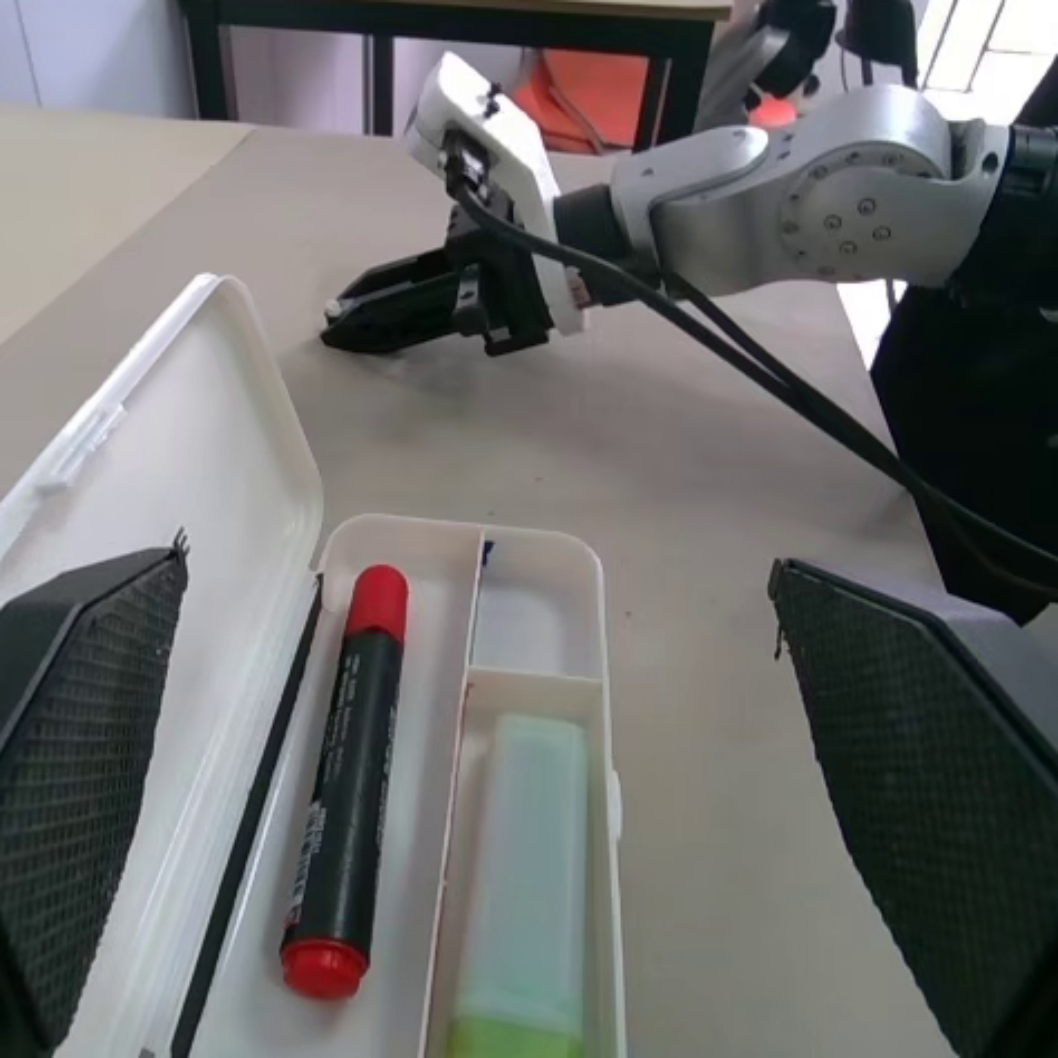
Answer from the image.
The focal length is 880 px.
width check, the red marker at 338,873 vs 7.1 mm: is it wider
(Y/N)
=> Y
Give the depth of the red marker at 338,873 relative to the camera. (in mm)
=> About 191 mm
